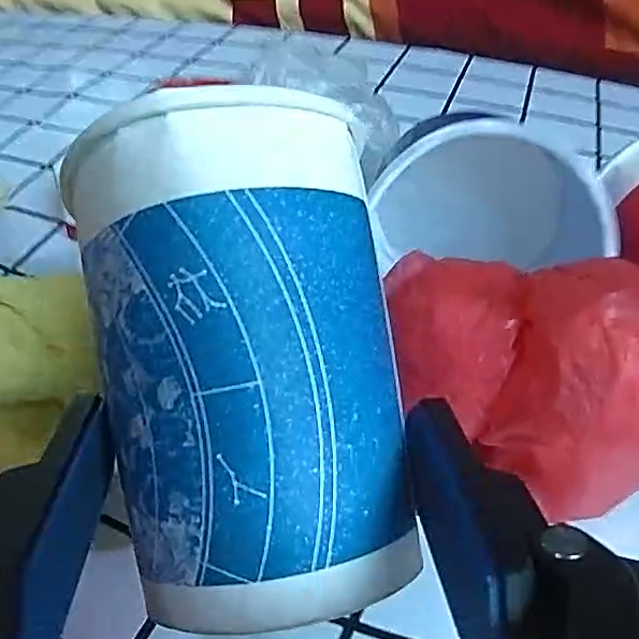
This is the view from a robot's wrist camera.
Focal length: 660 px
Operator: To put the red plastic bag near x=562, y=361 at the image centre by turning the camera, should the camera turn left or right?
Robot: Right
Operator: If the camera were level and pointing due north, would the red plastic bag near x=562, y=361 be toward the east or west?
Robot: East
